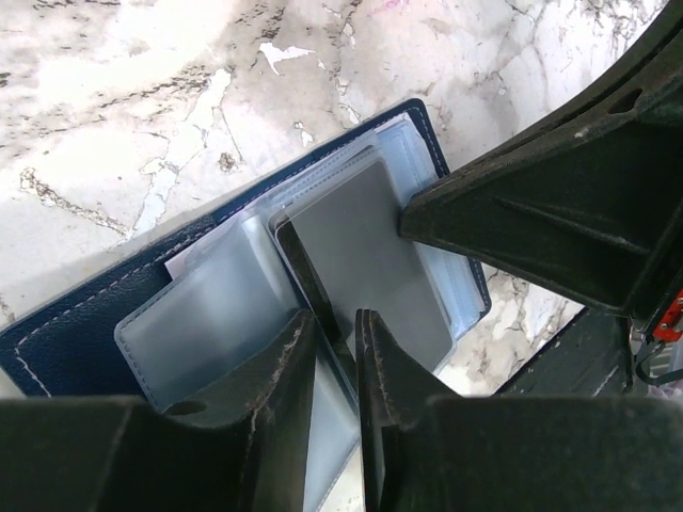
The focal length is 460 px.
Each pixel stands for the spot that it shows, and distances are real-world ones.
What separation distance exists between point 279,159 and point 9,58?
71 mm

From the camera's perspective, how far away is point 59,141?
0.366 feet

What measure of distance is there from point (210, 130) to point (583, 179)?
0.110 meters

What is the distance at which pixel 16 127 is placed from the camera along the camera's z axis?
106mm

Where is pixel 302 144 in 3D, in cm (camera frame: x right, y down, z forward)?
(-1.3, -3.7, 15.5)

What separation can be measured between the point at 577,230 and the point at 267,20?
0.116 meters

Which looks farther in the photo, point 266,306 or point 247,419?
point 266,306

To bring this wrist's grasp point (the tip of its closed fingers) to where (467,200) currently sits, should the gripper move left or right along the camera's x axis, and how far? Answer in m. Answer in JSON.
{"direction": "right", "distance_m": 0.042}

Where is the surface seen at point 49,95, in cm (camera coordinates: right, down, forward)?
(-6.8, -3.7, 11.0)

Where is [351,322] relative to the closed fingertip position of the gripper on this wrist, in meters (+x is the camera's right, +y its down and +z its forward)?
(0.005, 0.003, 0.015)

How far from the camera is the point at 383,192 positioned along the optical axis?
0.172 metres

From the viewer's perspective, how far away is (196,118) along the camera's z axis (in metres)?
0.132

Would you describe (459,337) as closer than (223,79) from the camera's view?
No

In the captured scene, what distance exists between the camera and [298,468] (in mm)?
94

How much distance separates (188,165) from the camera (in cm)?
13.2

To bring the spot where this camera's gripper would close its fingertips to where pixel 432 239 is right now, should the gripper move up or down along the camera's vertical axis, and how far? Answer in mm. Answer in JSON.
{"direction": "up", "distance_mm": 26}

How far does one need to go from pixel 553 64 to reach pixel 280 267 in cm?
21.6

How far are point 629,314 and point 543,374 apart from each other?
0.484 ft

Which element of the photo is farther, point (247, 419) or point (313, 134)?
point (313, 134)

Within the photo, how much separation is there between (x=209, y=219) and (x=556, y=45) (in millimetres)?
236

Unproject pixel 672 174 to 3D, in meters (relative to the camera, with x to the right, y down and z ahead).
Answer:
(0.090, -0.022, 0.121)

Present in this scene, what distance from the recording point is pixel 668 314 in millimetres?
130

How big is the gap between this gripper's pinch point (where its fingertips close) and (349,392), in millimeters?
34

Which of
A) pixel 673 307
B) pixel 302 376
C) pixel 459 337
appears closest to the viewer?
pixel 302 376

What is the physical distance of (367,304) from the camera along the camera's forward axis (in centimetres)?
16.8

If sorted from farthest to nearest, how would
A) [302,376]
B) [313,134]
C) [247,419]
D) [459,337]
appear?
[459,337] > [313,134] > [302,376] > [247,419]

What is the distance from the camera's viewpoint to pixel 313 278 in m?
0.153
